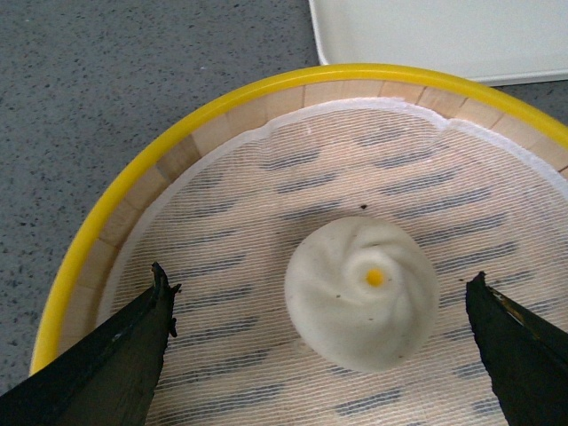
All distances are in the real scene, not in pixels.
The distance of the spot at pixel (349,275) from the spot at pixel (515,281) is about 8.3 cm.
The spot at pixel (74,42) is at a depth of 23.7 cm.
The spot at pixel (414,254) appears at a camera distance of 12.5 cm.
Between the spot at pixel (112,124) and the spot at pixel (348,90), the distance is 14.2 cm.
